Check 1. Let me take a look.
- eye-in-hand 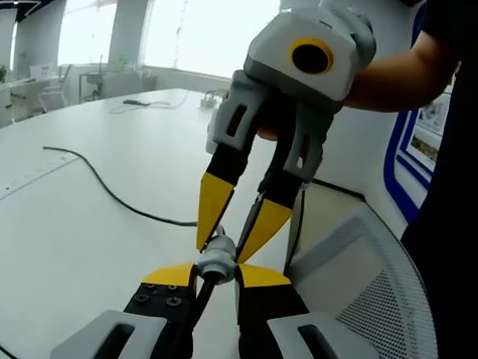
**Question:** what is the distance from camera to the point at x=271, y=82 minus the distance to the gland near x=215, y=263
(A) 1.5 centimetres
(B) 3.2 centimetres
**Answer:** B

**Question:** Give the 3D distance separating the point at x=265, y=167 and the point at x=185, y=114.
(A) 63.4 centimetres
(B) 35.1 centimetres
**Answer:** A

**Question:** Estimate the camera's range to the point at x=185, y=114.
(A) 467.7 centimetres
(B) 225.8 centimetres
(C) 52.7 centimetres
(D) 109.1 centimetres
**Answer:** D

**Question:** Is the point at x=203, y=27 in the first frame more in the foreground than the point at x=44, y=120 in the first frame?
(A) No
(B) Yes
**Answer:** A

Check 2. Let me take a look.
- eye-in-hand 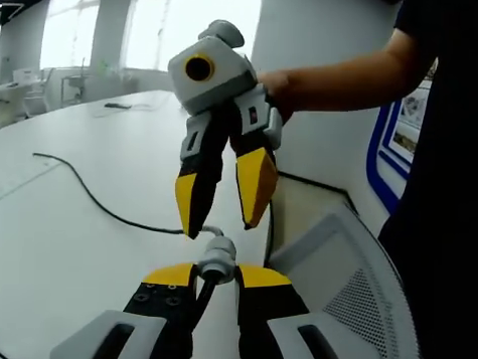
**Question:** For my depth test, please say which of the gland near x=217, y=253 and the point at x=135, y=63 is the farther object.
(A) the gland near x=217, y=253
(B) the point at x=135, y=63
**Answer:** B

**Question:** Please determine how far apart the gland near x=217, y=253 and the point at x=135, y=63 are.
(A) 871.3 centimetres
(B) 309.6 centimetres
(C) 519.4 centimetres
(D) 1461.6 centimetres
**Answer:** B

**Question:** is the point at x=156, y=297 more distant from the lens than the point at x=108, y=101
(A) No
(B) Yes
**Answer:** A

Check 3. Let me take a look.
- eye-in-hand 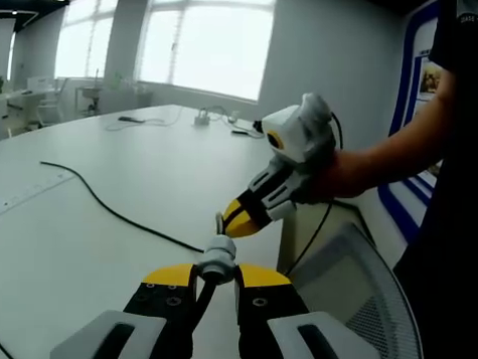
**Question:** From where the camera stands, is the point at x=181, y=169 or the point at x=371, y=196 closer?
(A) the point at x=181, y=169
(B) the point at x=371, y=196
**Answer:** A

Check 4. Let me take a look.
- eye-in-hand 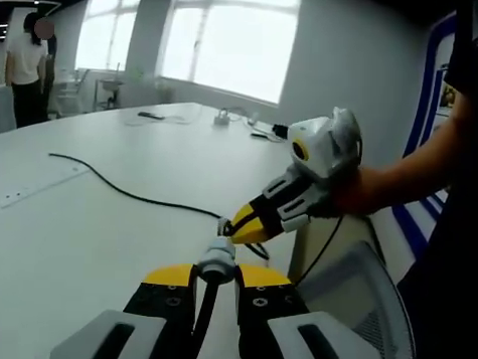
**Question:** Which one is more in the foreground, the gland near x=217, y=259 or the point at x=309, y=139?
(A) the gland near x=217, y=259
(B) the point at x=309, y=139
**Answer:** A

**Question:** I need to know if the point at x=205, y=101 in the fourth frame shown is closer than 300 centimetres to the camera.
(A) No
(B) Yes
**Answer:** B

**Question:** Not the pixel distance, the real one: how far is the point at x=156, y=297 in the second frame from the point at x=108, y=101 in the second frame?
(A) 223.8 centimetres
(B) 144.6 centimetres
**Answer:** B

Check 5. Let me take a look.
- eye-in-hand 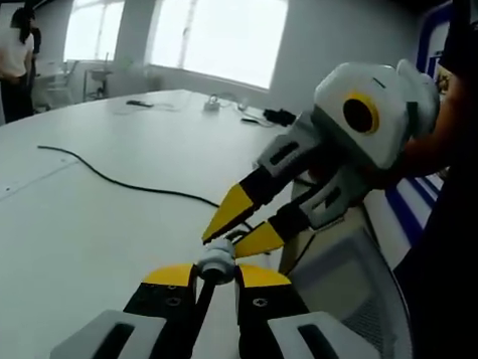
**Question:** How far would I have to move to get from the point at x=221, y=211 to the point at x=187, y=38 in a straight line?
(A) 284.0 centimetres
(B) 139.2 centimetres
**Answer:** A

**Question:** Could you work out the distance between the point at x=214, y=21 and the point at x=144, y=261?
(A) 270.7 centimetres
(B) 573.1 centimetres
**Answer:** A

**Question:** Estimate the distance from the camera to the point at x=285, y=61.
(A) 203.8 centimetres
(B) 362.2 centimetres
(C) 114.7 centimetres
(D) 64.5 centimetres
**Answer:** A

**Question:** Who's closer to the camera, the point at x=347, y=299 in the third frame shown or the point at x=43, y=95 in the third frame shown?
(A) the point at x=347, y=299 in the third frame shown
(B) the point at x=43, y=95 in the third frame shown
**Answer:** A

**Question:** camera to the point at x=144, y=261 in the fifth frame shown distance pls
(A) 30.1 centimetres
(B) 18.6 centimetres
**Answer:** A

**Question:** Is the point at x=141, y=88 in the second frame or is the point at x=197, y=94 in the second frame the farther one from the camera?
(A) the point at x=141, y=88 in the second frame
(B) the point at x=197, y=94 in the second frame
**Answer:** A

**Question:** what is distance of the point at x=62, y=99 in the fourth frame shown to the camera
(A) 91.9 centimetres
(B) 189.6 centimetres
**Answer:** B

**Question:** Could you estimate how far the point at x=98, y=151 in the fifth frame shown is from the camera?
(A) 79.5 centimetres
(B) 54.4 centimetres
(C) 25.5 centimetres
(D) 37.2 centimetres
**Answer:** B

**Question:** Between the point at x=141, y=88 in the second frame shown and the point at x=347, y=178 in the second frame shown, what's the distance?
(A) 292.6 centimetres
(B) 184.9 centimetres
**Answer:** A

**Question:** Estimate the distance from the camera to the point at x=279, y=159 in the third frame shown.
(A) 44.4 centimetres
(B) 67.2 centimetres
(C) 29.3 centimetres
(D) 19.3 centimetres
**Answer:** C

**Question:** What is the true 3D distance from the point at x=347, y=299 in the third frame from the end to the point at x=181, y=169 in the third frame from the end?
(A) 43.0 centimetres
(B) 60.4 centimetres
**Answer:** B

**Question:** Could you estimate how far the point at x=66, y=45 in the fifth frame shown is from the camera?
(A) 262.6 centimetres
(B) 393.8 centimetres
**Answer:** A

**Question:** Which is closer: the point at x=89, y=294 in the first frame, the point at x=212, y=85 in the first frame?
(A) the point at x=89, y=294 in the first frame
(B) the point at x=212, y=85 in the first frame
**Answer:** A

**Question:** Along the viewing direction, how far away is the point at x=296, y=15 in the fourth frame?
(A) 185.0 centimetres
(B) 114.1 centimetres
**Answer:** A

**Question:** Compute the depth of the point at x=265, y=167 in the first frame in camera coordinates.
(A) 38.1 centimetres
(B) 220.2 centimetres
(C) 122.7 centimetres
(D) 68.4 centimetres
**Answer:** D

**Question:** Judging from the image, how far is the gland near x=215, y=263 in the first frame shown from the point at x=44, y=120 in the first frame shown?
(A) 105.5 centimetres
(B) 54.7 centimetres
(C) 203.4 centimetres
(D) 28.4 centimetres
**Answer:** A

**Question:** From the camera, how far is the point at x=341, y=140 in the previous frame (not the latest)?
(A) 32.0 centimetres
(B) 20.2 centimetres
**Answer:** B

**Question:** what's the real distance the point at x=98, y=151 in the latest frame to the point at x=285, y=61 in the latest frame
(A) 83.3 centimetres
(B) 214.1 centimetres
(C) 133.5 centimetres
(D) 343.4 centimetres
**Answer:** B

